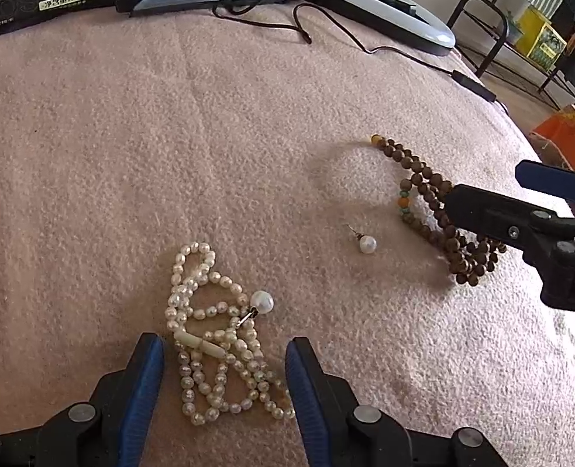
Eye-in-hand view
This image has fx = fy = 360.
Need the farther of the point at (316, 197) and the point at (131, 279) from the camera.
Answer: Comparing the point at (131, 279) and the point at (316, 197), the more distant object is the point at (316, 197).
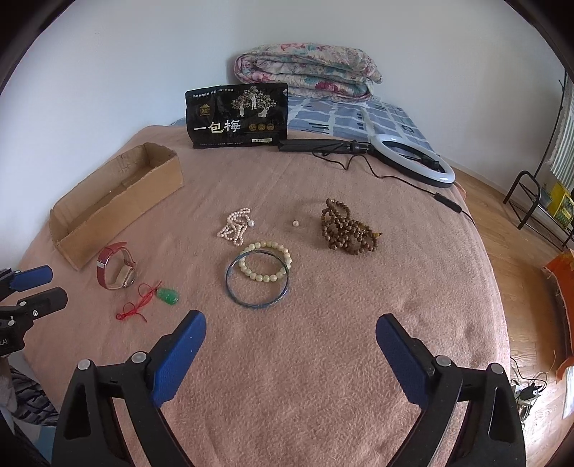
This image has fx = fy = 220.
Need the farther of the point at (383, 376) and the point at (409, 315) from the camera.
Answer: Comparing the point at (409, 315) and the point at (383, 376), the more distant object is the point at (409, 315).
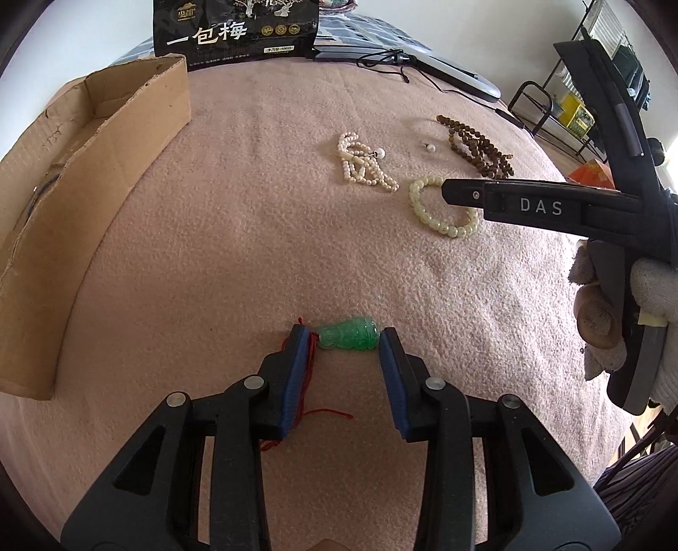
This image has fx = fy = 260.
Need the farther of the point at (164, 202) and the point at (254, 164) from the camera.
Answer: Comparing the point at (254, 164) and the point at (164, 202), the more distant object is the point at (254, 164).
